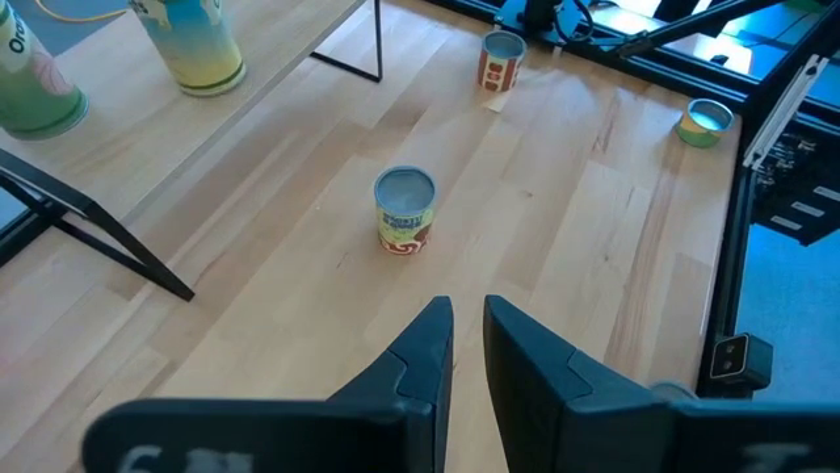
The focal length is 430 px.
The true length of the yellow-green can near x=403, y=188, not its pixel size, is 10 cm.
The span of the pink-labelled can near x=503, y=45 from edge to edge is 6 cm.
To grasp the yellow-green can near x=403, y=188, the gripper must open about 6 cm.
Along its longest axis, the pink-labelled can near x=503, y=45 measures 9 cm.
